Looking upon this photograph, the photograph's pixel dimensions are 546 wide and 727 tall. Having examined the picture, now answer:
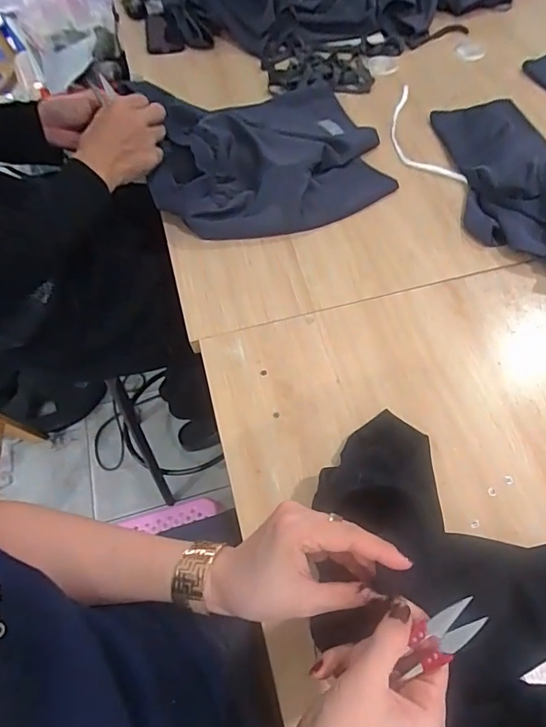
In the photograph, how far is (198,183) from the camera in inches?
30.76

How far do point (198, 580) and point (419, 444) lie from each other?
0.315 m

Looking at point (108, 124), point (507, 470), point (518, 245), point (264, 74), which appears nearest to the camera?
point (507, 470)

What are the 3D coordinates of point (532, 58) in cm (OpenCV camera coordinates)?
(53.5, -60.3, 95.8)

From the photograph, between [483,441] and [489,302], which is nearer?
[483,441]

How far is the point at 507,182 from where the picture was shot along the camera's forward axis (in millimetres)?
707

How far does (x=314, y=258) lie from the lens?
2.414ft

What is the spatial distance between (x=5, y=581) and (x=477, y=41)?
126.9 centimetres

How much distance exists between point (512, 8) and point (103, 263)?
106.1cm

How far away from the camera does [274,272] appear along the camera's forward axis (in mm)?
726

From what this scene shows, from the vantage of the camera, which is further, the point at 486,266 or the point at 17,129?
the point at 17,129

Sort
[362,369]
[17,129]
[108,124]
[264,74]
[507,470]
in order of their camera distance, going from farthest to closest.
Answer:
[264,74], [17,129], [108,124], [362,369], [507,470]

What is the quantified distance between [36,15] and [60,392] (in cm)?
100.9

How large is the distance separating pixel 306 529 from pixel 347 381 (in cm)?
33.3

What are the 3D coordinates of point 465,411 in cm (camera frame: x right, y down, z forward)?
(24.5, 6.3, 54.7)

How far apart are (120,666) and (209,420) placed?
1067mm

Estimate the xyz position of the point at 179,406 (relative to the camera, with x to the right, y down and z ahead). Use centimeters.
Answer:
(-22.5, 12.9, 127.5)

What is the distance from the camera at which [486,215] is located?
0.722m

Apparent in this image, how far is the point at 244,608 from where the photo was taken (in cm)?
30.1

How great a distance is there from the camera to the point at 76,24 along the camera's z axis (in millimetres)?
1459

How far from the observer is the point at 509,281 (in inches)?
26.10

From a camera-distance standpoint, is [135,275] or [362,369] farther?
[135,275]

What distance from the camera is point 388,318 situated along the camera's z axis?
2.150 feet
